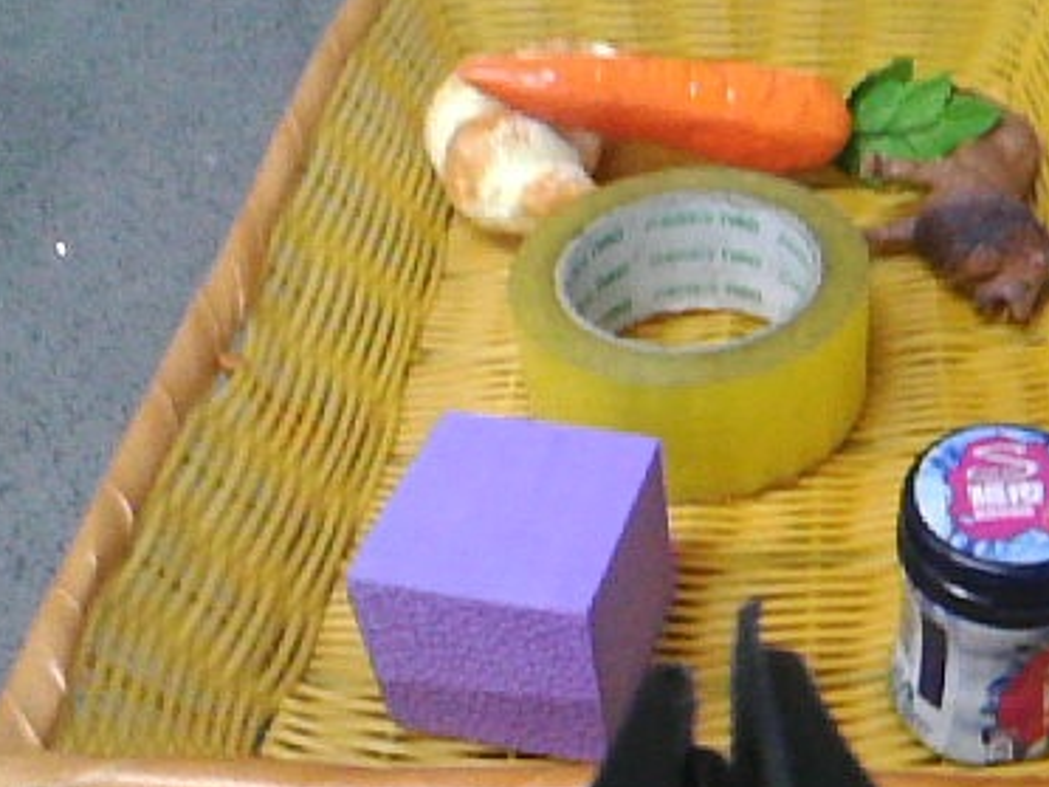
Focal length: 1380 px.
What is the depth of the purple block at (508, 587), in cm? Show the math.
True span ≈ 8.0 cm
Edge pixels: (479, 739), (542, 421)
Span in pixels = √((542 − 479)² + (739 − 421)²) = 324 px
Distance = focal length × true span / span in pixels = 1380 × 8.0 / 324 = 34.1 cm
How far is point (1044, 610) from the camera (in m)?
0.294
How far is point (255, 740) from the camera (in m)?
0.350
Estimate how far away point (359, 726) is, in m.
0.357
